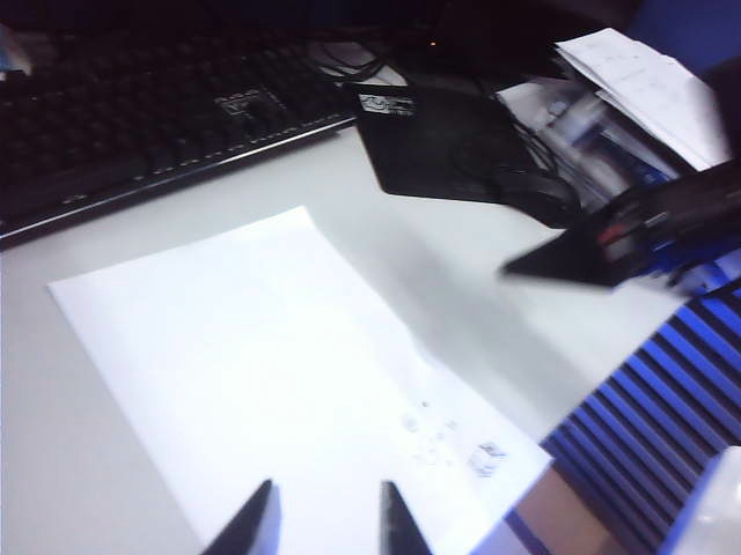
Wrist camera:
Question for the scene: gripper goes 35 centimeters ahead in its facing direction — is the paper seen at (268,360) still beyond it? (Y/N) N
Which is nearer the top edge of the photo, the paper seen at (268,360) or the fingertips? the paper seen at (268,360)
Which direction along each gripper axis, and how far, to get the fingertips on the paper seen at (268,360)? left: 7.1 centimeters, then down: 14.8 centimeters, then forward: 22.8 centimeters
